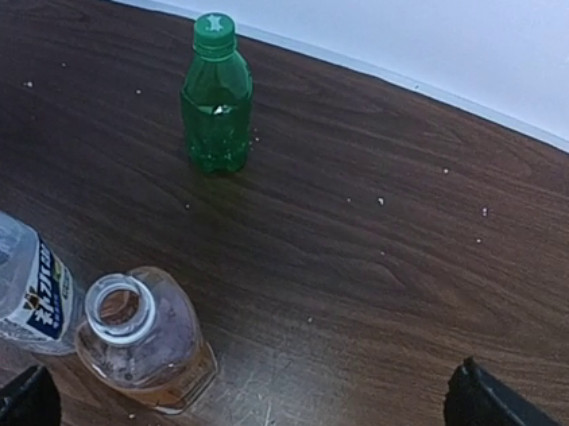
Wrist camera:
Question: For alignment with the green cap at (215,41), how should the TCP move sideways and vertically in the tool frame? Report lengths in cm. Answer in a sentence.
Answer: To line the gripper up with the green cap at (215,41), it should move 2.5 centimetres to the left and 3.5 centimetres up.

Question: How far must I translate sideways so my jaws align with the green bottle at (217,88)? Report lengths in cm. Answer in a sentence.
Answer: Laterally, the green bottle at (217,88) lies away from the gripper tips by 2.4 centimetres to the left.

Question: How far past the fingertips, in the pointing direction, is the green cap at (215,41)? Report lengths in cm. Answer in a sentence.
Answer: In the pointing direction, the distance still to close between the jaws and the green cap at (215,41) is 25.7 centimetres.

